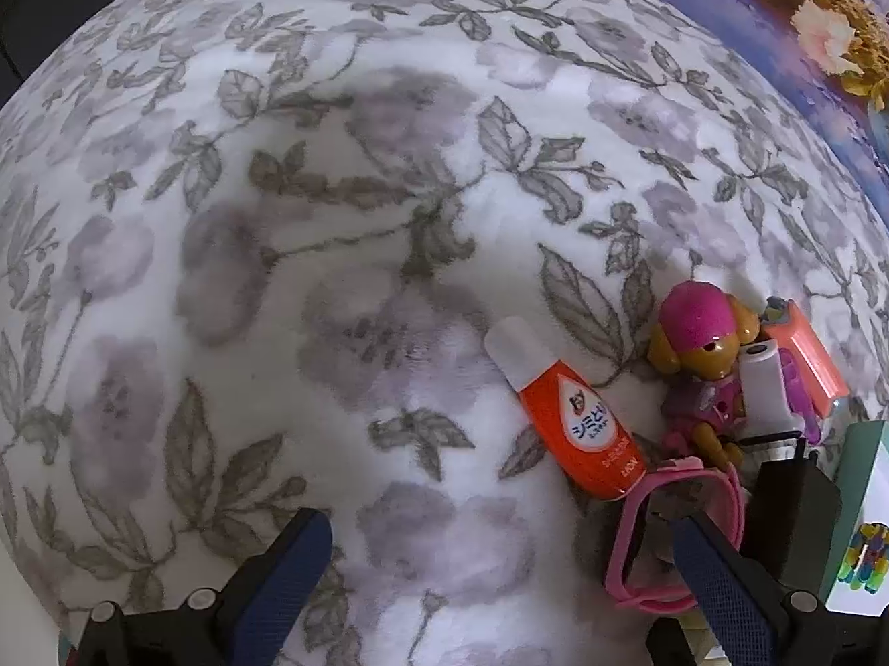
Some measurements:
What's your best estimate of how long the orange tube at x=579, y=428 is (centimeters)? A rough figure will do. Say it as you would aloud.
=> Seven centimetres.
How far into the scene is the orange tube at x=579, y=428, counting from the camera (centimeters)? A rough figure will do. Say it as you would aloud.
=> Fourteen centimetres.
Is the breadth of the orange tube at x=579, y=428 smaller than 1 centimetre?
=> No.
